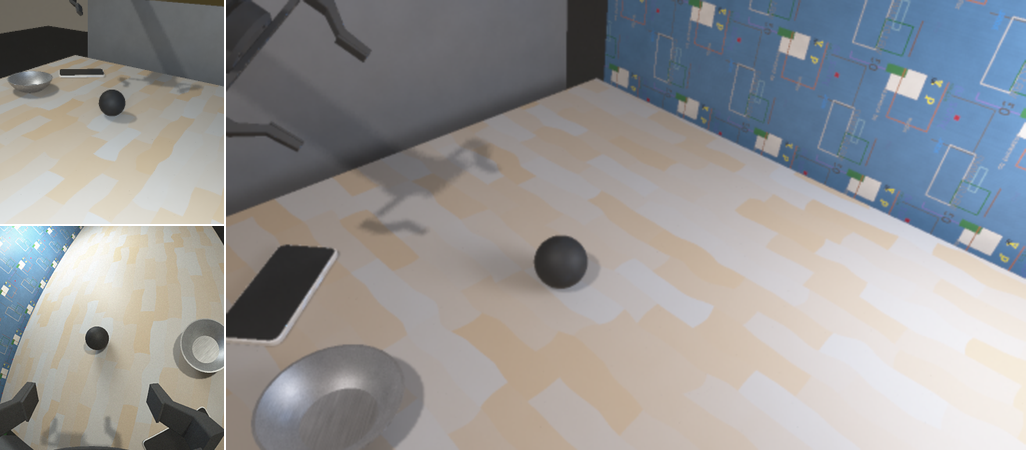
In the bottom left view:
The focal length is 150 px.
(1) Along the approach vector, what's the offset from the TCP to the ball? [inches]
Solution: 10.6 in.
(2) How far to the left or right of where the gripper is pointing is the bowl? [inches]
Solution: Right: 10.5 in.
(3) Is the ball located on the left relative to the gripper in this image?
Solution: No.
